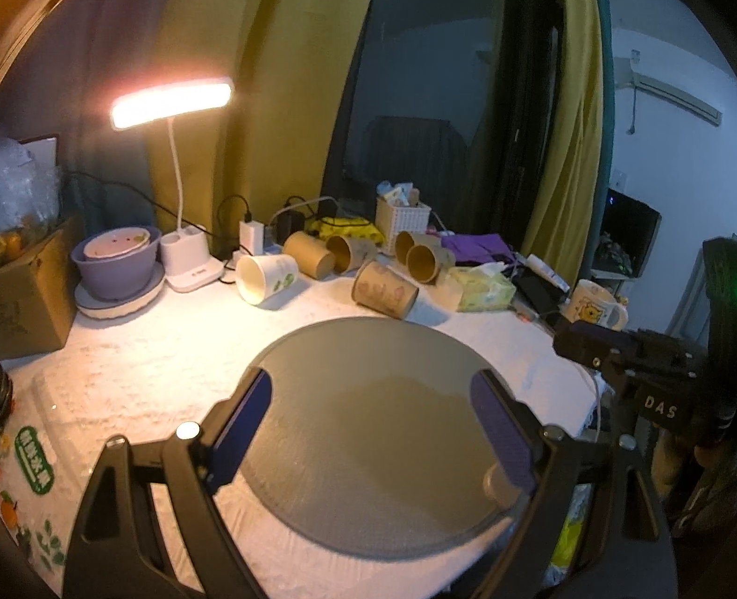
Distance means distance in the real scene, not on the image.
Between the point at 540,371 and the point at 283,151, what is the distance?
570mm

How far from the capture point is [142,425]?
0.189 meters

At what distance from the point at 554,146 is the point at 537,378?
102.3 centimetres

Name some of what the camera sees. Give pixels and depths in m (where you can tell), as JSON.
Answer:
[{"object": "brown printed cup", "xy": [384, 290], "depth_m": 0.408}, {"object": "plate", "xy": [121, 308]}, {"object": "round grey mat", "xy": [384, 430], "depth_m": 0.253}, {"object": "lit desk lamp", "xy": [171, 101], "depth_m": 0.205}]

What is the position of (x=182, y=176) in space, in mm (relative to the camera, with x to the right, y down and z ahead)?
(-309, -205, 368)

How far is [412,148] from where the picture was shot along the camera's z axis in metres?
0.810

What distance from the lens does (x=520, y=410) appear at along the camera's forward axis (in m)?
0.083

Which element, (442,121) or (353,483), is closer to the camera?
(353,483)

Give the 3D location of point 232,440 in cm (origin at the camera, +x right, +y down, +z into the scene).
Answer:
(-4.5, 4.7, 7.8)

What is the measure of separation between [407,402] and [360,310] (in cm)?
18.5

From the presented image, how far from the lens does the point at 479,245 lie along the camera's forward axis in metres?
0.688

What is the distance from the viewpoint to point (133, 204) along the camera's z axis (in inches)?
13.66

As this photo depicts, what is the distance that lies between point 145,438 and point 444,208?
117.9cm

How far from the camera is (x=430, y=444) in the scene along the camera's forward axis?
24.2 centimetres

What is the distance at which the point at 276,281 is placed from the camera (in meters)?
0.404

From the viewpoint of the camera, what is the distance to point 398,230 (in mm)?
612

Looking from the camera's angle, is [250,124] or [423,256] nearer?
[250,124]

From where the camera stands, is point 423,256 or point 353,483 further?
point 423,256
